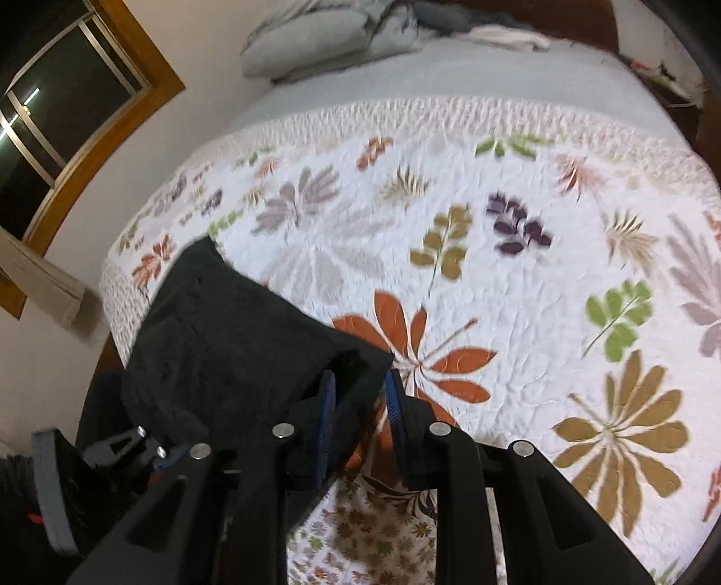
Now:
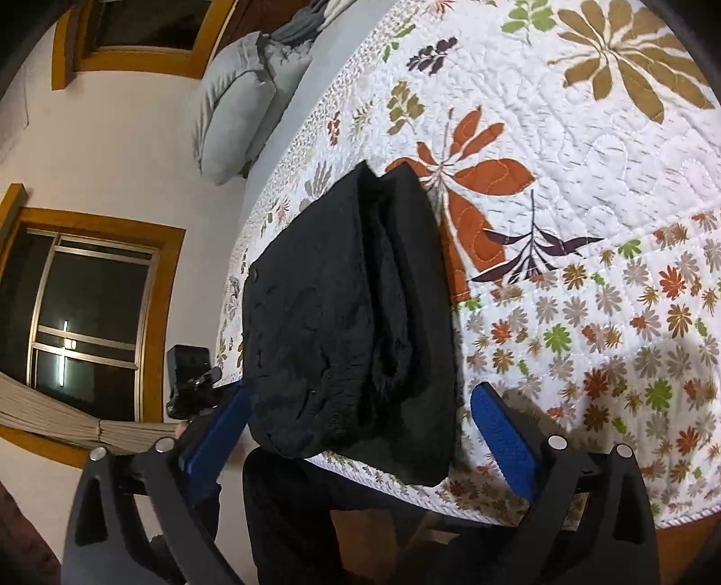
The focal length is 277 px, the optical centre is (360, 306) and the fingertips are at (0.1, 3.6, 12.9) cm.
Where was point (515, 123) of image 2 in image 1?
[496, 408]
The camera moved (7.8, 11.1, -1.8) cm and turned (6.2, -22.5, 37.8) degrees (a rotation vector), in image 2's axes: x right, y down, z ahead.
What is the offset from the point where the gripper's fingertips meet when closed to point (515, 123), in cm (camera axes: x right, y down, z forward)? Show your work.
In image 1: (496, 408)
Lens distortion: significant, but it mostly cancels in the depth
Corrected for the turn = (496, 408) rotated by (-6.2, 22.5, -37.8) degrees = (747, 291)
Shift in x = 747 - 515 = 232 px
Pixels from centre = 747 - 360 = 387 px
Depth = (focal length * move right - pixels from centre * move ahead) / shift = (277 * 7.8 - 387 * (-1.8)) / 232 = (2160.6 - (-696.6)) / 232 = 2857.2 / 232 = 12.3 cm
Right of the camera ≈ 9.6 cm
Down from the camera ≈ -11.4 cm
From the fingertips = (right, down, depth) - fingertips = (9.6, -11.4, 12.3) - (0.1, 3.6, 12.9) = (9.5, -15.0, -0.6) cm
Would the fingertips close on that exact spot? no
